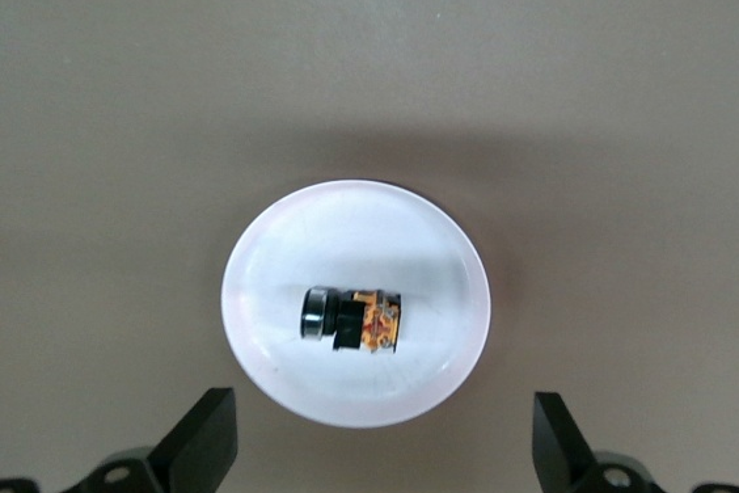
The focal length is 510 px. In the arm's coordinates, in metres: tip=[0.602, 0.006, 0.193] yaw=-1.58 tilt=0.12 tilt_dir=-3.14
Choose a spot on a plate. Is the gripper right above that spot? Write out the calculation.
Plate: at (338, 234)
Spot straight below the gripper: (403, 241)
Error right in the picture ≈ -0.045 m
Error up in the picture ≈ 0.007 m
Picture right, in the arm's axes = (cos(yaw), sin(yaw)) = (cos(-1.58), sin(-1.58)) = (-0.009, -1.000)
Picture up, in the arm's axes = (-sin(yaw), cos(yaw)) = (1.000, -0.009)
Move = error right × picture right + error up × picture up = -0.045 × (-0.009, -1.000) + 0.007 × (1.000, -0.009) = (0.007, 0.045) m
New position = tip + move = (0.602, 0.006) + (0.007, 0.045) = (0.609, 0.051) m
Distance to move = √(0.007² + 0.045²) = 0.046 m
Lined up (within 0.02 m)? 0.046 ≥ 0.02, so no
